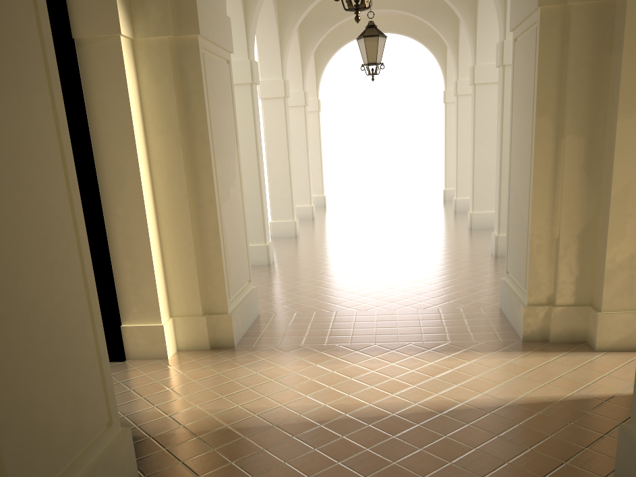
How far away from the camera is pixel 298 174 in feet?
65.2

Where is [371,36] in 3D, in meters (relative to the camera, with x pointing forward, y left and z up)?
(9.78, -0.85, 3.12)

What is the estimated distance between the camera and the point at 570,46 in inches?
249

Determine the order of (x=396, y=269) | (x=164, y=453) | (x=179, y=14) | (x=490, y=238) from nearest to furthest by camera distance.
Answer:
(x=164, y=453), (x=179, y=14), (x=396, y=269), (x=490, y=238)

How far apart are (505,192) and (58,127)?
31.2ft

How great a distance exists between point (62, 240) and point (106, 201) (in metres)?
3.22

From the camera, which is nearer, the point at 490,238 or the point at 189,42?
the point at 189,42

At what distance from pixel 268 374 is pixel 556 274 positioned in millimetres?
3472

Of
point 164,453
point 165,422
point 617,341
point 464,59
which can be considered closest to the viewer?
point 164,453

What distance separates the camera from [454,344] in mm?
6905

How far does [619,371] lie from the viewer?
19.0ft

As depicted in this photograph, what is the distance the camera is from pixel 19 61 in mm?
3486

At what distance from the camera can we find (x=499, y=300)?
8693 mm

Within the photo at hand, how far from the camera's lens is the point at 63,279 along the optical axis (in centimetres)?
370

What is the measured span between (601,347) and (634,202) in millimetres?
1590

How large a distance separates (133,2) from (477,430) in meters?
5.58

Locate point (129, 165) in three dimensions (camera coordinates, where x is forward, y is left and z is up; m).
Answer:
(6.73, 2.07, 0.78)

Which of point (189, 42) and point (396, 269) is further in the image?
point (396, 269)

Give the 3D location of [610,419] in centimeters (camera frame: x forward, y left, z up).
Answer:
(479, -248, -152)

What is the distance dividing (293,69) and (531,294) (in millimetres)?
14149

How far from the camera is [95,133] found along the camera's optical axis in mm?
6715

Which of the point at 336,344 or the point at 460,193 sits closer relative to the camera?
the point at 336,344

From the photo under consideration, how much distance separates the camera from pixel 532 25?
6.84 meters
